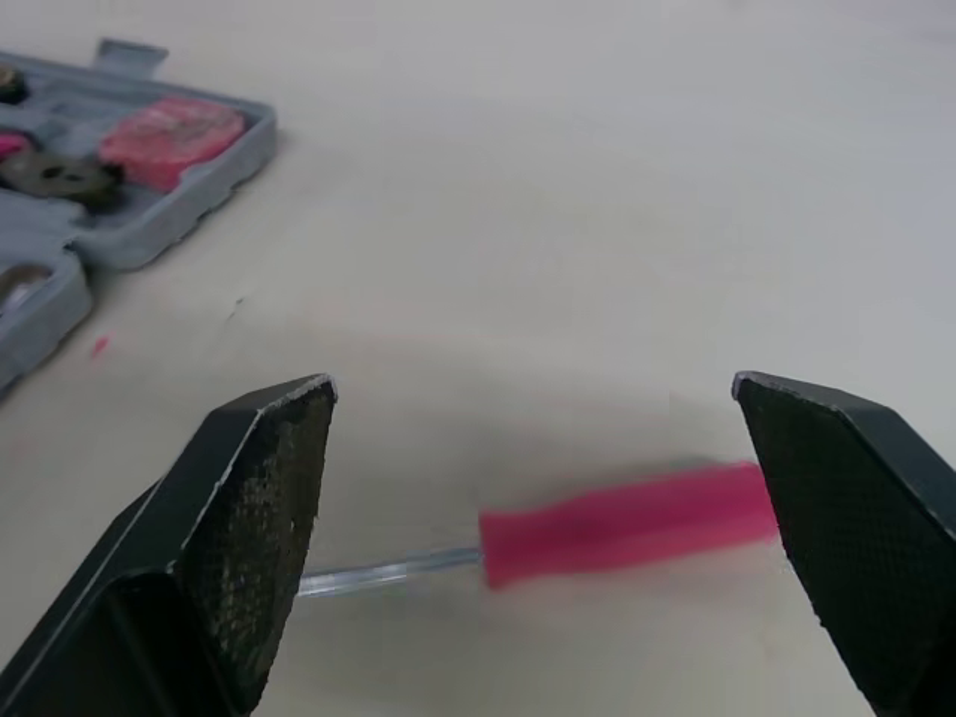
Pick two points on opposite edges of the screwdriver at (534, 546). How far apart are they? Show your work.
True span ≈ 1.7 cm
Edges: (527, 509), (541, 577)
Apparent span = √((541 - 527)² + (577 - 509)²) = 69 px
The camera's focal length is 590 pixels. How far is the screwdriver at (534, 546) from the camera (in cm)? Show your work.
Depth = focal length × true span / apparent span = 590 × 1.7 / 69 = 14.5 cm
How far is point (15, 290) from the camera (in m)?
0.193
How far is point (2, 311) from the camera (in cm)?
18.6
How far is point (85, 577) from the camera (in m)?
0.056
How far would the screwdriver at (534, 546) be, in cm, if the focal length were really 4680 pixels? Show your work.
Depth = focal length × true span / apparent span = 4680 × 1.7 / 69 = 115.3 cm
